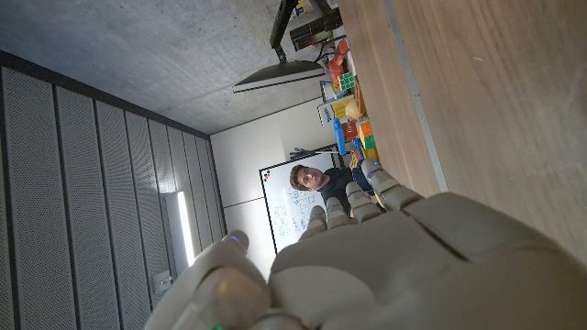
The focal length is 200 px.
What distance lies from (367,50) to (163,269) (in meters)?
1.856

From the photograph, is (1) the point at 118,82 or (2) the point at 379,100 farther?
(1) the point at 118,82

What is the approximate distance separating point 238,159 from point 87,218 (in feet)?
4.864

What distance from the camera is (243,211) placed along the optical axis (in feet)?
7.949

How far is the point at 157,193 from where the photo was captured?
1.674 metres

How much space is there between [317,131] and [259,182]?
887 mm

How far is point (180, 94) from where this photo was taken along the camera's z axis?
67.04 inches

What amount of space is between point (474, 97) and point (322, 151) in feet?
5.900

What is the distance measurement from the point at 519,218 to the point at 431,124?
0.118 meters

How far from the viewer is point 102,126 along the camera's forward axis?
1.390 m

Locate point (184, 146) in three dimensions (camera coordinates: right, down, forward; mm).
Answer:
(-1151, -279, 2133)

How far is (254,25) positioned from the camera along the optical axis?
1.244m

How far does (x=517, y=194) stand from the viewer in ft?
0.463

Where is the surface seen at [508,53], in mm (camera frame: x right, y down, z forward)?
(130, -68, 123)

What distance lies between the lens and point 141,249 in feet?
4.714

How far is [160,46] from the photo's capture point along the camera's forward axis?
4.006 feet

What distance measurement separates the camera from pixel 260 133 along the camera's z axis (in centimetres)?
249.1

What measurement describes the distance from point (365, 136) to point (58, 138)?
5.378 feet

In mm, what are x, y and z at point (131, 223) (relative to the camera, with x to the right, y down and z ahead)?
(-1132, 307, 1413)

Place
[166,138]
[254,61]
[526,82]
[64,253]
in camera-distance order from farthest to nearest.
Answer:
[166,138], [254,61], [64,253], [526,82]

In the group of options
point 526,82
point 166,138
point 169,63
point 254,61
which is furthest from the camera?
point 166,138

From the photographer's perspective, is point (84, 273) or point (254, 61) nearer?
point (84, 273)

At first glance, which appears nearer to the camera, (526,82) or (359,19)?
(526,82)
